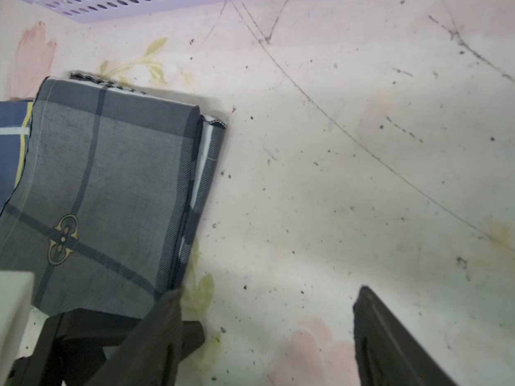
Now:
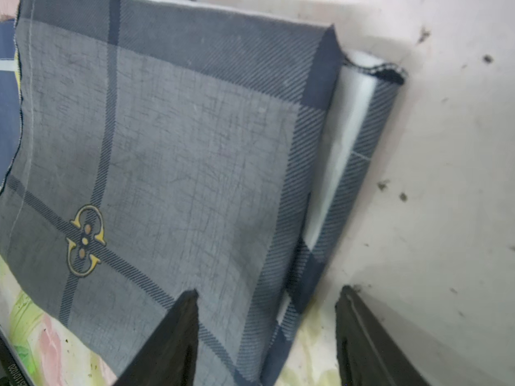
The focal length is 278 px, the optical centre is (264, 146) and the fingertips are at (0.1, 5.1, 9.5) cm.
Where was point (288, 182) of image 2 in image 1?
[179, 173]
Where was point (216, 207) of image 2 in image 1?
[149, 198]
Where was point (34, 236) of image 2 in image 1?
[23, 243]
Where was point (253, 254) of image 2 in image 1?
[166, 218]
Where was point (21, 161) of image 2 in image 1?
[19, 193]
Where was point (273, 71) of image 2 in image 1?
[173, 124]
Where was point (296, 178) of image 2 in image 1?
[183, 170]
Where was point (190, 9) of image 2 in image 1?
[141, 98]
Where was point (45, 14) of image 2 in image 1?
[57, 98]
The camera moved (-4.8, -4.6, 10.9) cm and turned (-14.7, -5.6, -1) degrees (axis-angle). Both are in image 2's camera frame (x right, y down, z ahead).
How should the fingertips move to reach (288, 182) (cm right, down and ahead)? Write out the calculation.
In image 1: (179, 173)
Lens distortion: small
Without the rotation = (179, 173) rotated by (14.7, 5.6, 1) degrees = (208, 100)
Disparity in y = 100 - 182 = -82 px
Pixels from centre = 100 - 146 = -46 px
Depth = (focal length · move down - pixels from centre · move ahead) / disparity = (278 · (-4.6) - (-46) · 10.9) / (-82) = (-1278.8 - (-501.4)) / (-82) = -777.4 / (-82) = 9.5 cm
Right of the camera = (x - centre x) · depth / focal length = (288 - 264) · 9.5 / 278 = 0.8 cm
Down from the camera = (y - centre y) · depth / focal length = (182 - 146) · 9.5 / 278 = 1.2 cm
From the fingertips = (right, down, depth) - fingertips = (0.8, 1.2, 9.5) - (0.1, 5.1, 9.5) = (0.7, -3.9, 0.0) cm
If I closed now, would that point be between the fingertips? no
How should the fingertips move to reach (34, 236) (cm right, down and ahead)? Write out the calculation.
In image 1: (23, 243)
Lens distortion: small
Without the rotation = (23, 243) rotated by (14.7, 5.6, 1) degrees = (76, 161)
Disparity in y = 161 - 236 = -75 px
Pixels from centre = 161 - 146 = 15 px
Depth = (focal length · move down - pixels from centre · move ahead) / disparity = (278 · (-4.6) - 15 · 10.9) / (-75) = (-1278.8 - 163.5) / (-75) = -1442.3 / (-75) = 19.2 cm
Right of the camera ≈ -15.9 cm
Down from the camera ≈ 5.8 cm
From the fingertips = (right, down, depth) - fingertips = (-15.9, 5.8, 19.2) - (0.1, 5.1, 9.5) = (-16.0, 0.7, 9.7) cm
If I closed now, would that point be between the fingertips? no
